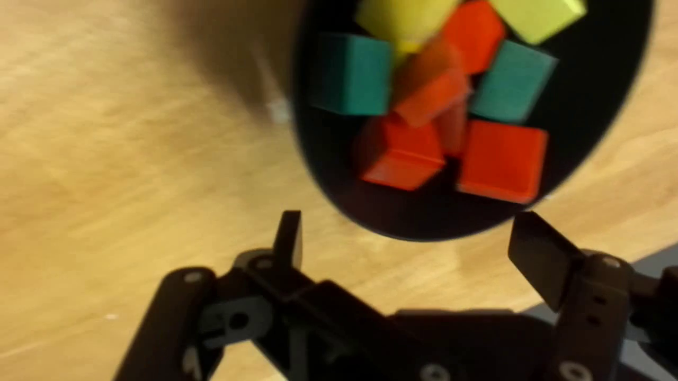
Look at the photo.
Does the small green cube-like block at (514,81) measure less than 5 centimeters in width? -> Yes.
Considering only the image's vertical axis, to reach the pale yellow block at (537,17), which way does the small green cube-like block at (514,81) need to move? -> up
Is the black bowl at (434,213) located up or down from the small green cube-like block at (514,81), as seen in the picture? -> down
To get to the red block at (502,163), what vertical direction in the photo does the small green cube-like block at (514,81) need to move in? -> down
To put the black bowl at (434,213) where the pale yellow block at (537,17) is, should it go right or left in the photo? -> right
